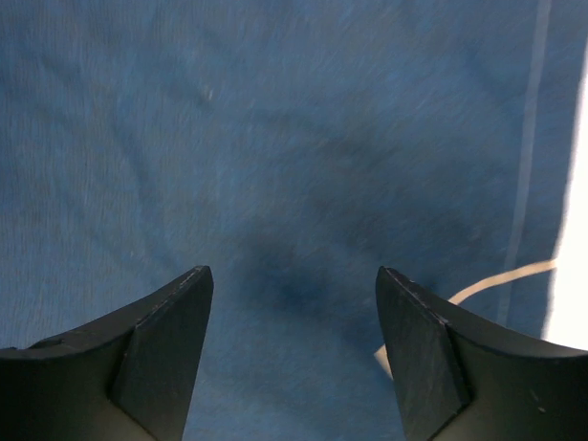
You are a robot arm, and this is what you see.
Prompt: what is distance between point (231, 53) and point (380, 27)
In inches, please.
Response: 2.7 in

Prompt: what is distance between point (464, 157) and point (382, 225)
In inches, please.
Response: 1.8 in

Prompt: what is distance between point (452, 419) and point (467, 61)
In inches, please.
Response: 5.7 in

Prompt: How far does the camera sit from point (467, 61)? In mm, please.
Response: 163 mm

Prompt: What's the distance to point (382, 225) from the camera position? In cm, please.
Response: 17.7 cm

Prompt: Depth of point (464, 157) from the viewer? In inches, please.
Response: 6.6 in

